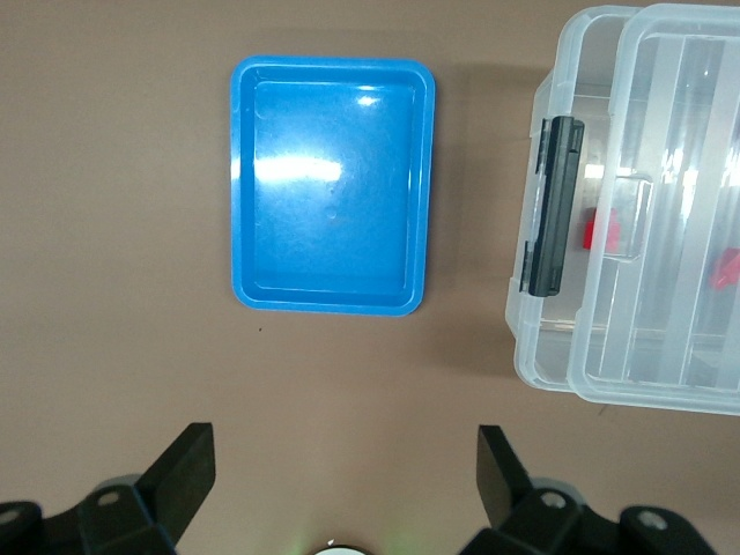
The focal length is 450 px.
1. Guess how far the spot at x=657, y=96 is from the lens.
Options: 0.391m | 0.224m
0.391m
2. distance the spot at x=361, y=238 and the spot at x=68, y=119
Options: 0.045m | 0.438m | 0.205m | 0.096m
0.438m
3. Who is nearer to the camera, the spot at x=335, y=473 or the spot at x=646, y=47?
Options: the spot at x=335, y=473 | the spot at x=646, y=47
the spot at x=646, y=47
